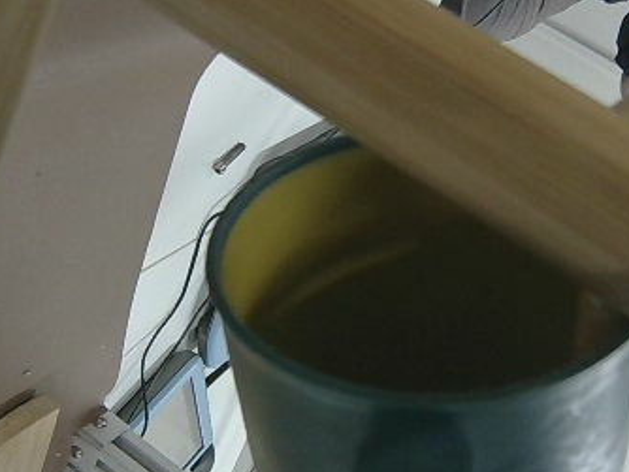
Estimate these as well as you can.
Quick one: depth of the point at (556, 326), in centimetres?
16.1 centimetres
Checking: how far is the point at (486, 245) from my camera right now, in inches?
6.4 inches
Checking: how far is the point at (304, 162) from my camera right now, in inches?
6.0 inches
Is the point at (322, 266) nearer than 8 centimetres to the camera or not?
Nope
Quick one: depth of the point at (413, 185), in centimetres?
15.8 centimetres
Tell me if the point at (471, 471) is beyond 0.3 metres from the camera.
Nope
